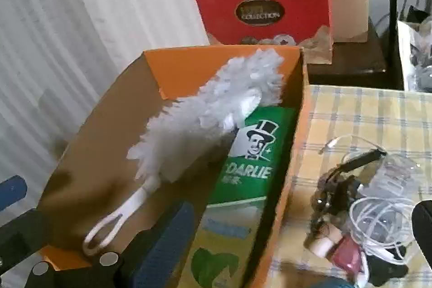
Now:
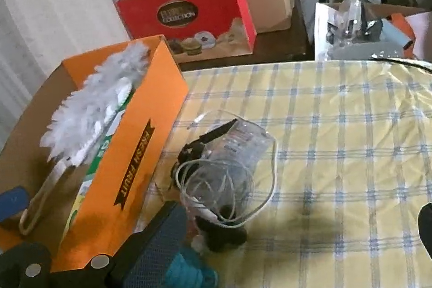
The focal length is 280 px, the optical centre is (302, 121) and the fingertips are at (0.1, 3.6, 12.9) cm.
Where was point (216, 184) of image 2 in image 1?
[390, 223]
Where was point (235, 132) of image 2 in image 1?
[393, 167]
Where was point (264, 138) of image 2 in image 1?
[418, 175]
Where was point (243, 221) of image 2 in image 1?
[406, 256]
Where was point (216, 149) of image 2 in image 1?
[381, 186]
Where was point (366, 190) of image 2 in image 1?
out of view
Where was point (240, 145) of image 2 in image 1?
[402, 182]
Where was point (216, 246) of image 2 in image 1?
[379, 281]
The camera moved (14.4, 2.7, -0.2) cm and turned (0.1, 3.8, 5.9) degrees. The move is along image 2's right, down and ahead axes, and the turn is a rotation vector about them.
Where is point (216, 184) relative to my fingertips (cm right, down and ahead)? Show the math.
Match in image 1: (390, 223)
Lens distortion: too large to triangulate
Estimated depth ≈ 22.8 cm
Right of the camera ≈ -7.4 cm
Down from the camera ≈ 5.4 cm
Offset = (right, down, depth) - fingertips = (-7.4, 5.4, 22.8) - (0.1, 3.6, 12.9) = (-7.5, 1.8, 9.9) cm
Would closing now pinch that exact spot? no
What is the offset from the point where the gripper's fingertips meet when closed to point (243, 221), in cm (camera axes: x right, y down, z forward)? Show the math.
Match in image 1: (406, 256)
Lens distortion: too large to triangulate
Estimated depth ≈ 23.1 cm
Right of the camera ≈ -5.2 cm
Down from the camera ≈ 8.8 cm
Offset = (right, down, depth) - fingertips = (-5.2, 8.8, 23.1) - (0.1, 3.6, 12.9) = (-5.3, 5.2, 10.2) cm
Would closing now pinch that exact spot? no
